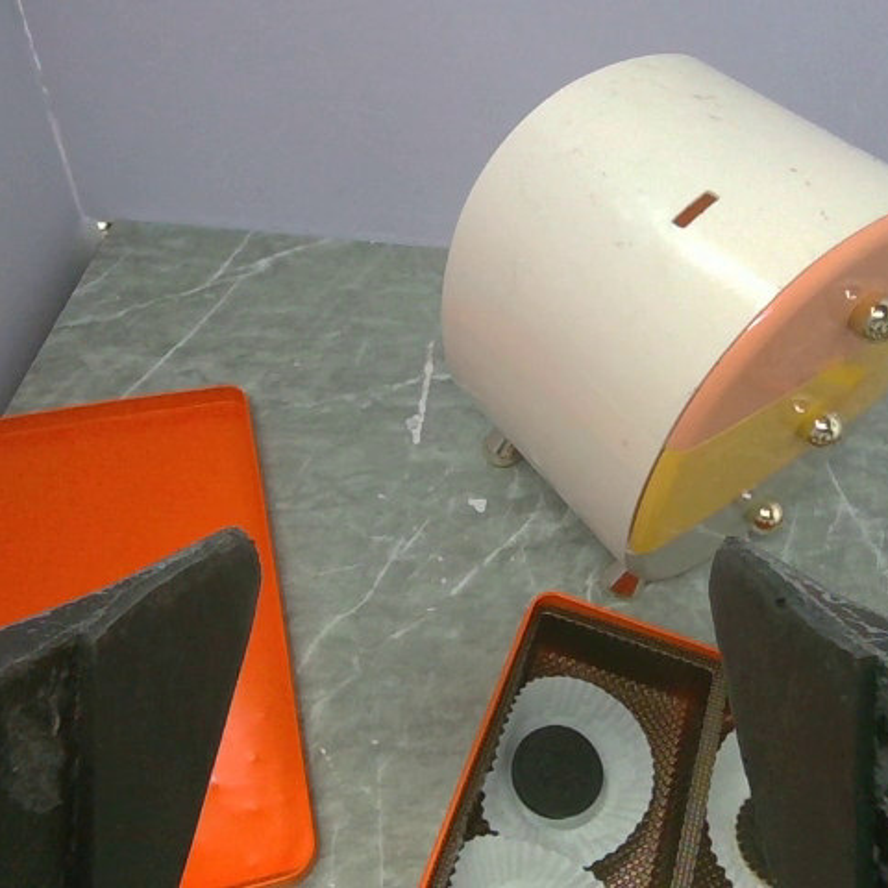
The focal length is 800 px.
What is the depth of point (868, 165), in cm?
36.4
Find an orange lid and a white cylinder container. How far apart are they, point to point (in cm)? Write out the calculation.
Orange lid: pixel (67, 494), depth ≈ 49.7 cm
White cylinder container: pixel (703, 263), depth ≈ 33.1 cm
Offset in the image plane ≈ 37.4 cm
Depth offset = 49.7 − 33.1 = 16.6 cm
Straight-line distance = √(offset in the image plane² + depth offset²) = √(37.4² + 16.6²) = 40.9 cm
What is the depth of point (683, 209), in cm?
34.5
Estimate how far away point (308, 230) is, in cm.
69.4
